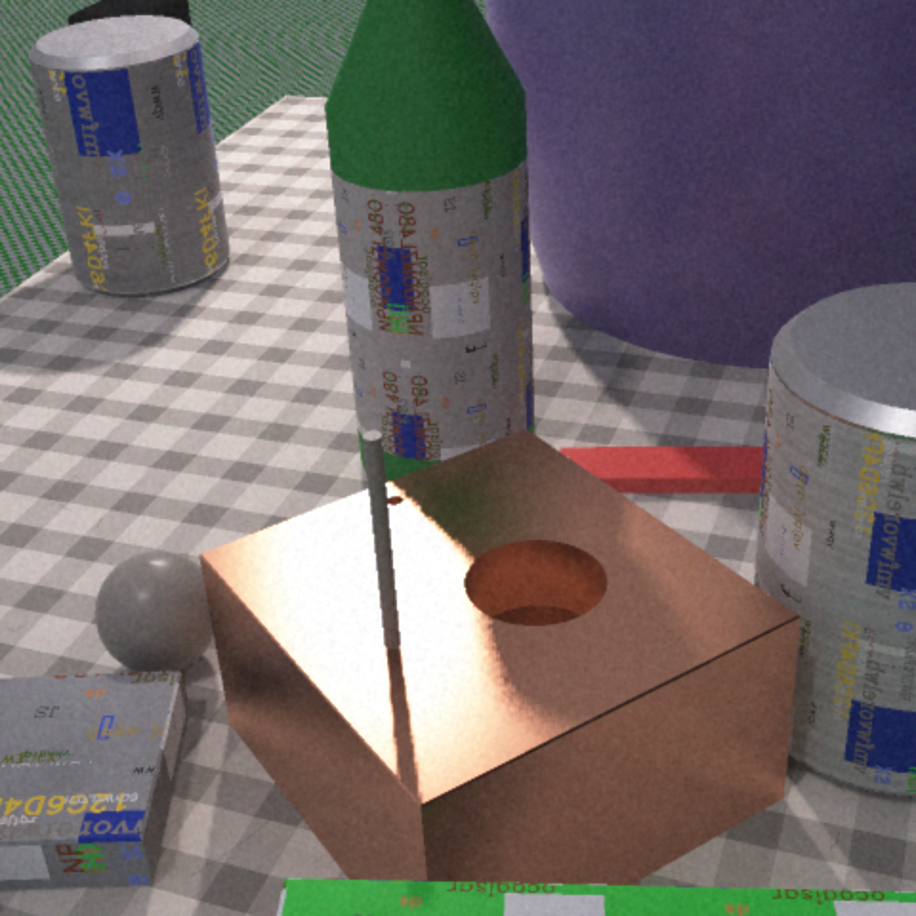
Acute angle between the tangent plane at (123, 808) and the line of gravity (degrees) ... 90
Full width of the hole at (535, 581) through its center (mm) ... 35
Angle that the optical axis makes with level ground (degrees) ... 32
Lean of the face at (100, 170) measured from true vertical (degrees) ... 0
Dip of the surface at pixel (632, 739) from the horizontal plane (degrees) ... 90
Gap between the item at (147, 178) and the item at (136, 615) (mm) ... 243
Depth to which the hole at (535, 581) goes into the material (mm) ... 21
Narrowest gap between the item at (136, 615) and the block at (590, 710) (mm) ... 18
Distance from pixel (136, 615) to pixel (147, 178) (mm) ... 277
